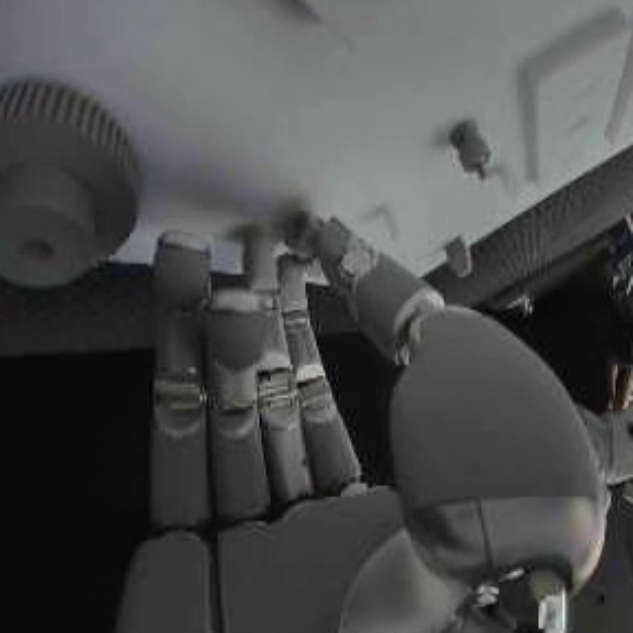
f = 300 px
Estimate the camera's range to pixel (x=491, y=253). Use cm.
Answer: 31.4 centimetres.
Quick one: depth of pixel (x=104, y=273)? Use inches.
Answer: 4.9 inches.
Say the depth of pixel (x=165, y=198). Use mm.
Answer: 103 millimetres.
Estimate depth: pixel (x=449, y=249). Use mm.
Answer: 235 millimetres.
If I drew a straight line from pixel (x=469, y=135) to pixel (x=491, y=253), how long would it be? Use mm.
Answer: 253 millimetres.
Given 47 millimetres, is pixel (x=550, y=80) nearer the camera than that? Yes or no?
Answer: No.
